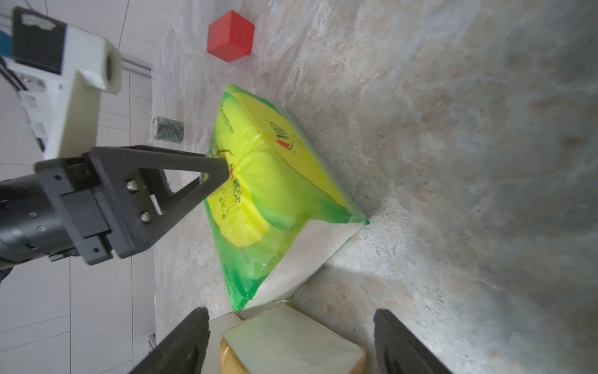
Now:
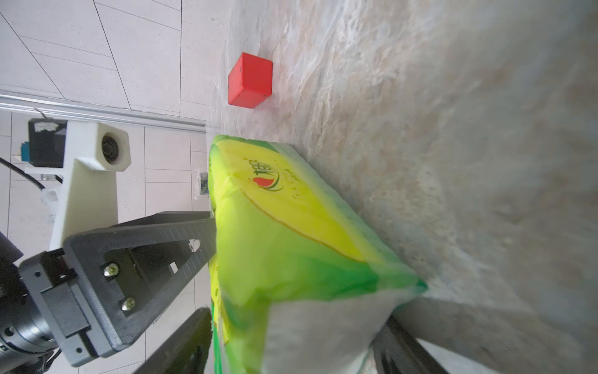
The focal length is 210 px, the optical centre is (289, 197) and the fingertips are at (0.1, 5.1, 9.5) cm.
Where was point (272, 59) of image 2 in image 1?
[255, 23]
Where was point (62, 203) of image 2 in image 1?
[61, 112]
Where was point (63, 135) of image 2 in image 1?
[61, 39]
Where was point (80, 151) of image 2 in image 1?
[84, 63]
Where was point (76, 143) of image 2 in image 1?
[79, 53]
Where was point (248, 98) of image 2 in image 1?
[229, 52]
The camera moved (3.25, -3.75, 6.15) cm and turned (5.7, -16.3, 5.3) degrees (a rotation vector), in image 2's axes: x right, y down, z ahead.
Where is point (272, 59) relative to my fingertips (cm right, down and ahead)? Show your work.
In image 1: (255, 23)
Lens distortion: small
Without the rotation = (255, 23) rotated by (-5.7, 16.3, -5.3) degrees = (302, 59)
Parallax in x = 302 - 272 = 30 px
Pixels from centre = 302 - 289 = 13 px
Depth = (focal length * move right - pixels from centre * move ahead) / parallax = (210 * 3.25 - 13 * 6.15) / 30 = (682.5 - 79.95) / 30 = 602.55 / 30 = 20.1 cm
Right of the camera: about -1.6 cm
Down from the camera: about -12.4 cm
From the fingertips = (right, down, depth) - fingertips = (-1.6, -12.4, 20.1) - (0.1, 5.1, 9.5) = (-1.7, -17.5, 10.6) cm
Between the fingers? no
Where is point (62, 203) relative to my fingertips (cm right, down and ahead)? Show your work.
In image 1: (61, 112)
Lens distortion: small
Without the rotation = (61, 112) rotated by (-5.7, 16.3, -5.3) degrees = (162, 164)
Parallax in x = 162 - 62 = 100 px
Pixels from centre = 162 - 289 = -127 px
Depth = (focal length * move right - pixels from centre * move ahead) / parallax = (210 * 3.25 - (-127) * 6.15) / 100 = (682.5 - (-781.05)) / 100 = 1463.55 / 100 = 14.6 cm
Right of the camera = (x - centre x) * depth / focal length = (62 - 289) * 14.6 / 210 = -15.8 cm
Down from the camera = (y - centre y) * depth / focal length = (203 - 197) * 14.6 / 210 = 0.4 cm
From the fingertips = (right, down, depth) - fingertips = (-15.8, 0.4, 14.6) - (0.1, 5.1, 9.5) = (-15.9, -4.7, 5.1) cm
Between the fingers? no
